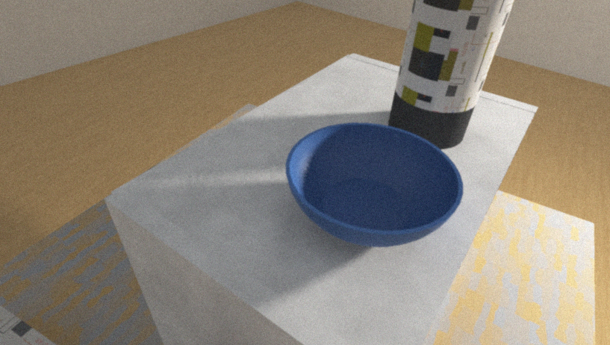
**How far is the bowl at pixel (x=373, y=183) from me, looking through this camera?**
Approx. 12.2 in

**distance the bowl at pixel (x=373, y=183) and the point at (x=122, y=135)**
Approx. 83.8 in

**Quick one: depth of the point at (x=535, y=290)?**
Approx. 22.8 in

